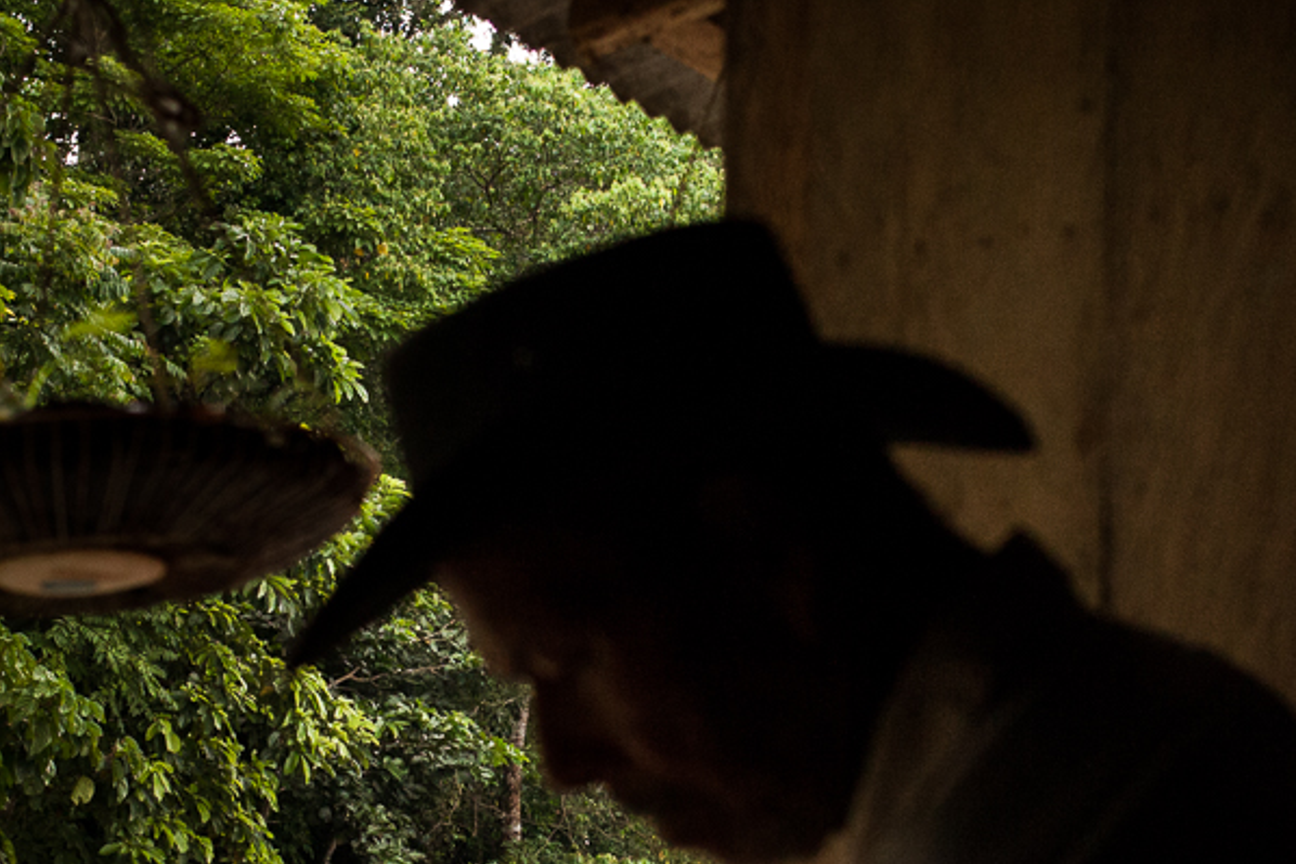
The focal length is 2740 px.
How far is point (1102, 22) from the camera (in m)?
1.557
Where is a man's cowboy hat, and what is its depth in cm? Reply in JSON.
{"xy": [627, 399], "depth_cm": 131.7}
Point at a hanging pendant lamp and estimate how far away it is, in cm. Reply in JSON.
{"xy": [76, 507], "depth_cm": 174.9}
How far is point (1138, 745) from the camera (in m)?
1.257
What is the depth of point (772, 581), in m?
1.330
